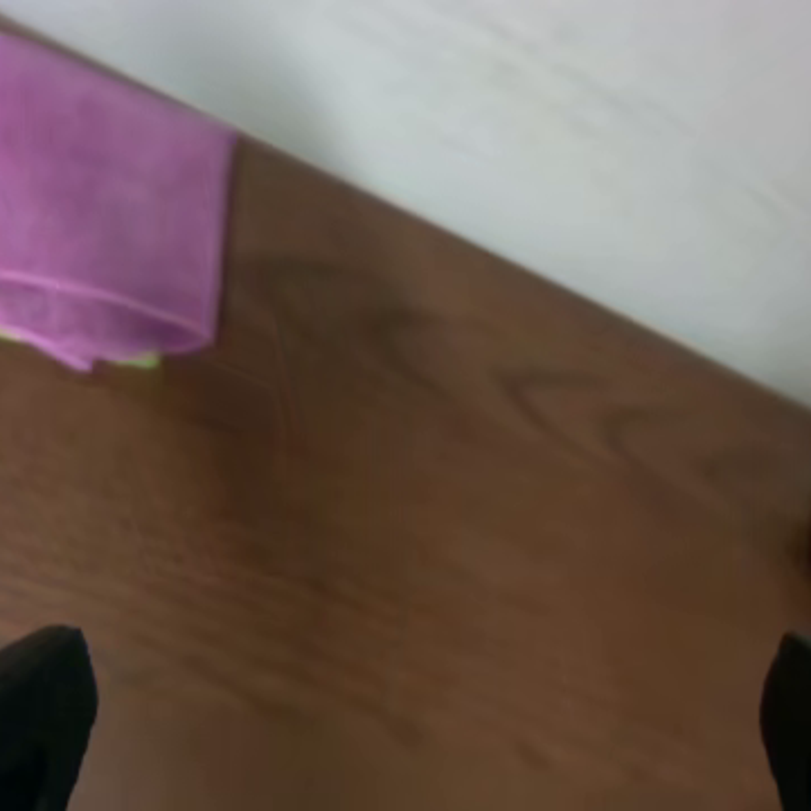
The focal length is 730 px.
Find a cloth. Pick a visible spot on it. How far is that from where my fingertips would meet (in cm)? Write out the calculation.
Where the fingertips would meet: at (415, 665), depth ~ 9.5 cm
Cloth: at (59, 190), depth ~ 36.9 cm
Forward = object depth - fingertip depth = 36.9 - 9.5 = 27.4 cm
Right of the fingertips ~ -18.3 cm
Down from the fingertips ~ -14.4 cm
Distance = sqrt(forward**2 + right**2 + down**2) = sqrt(27.4**2 + (-18.3)**2 + (-14.4)**2) = 36.0 cm
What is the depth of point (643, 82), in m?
0.450
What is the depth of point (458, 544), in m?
0.483
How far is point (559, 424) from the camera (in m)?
0.555
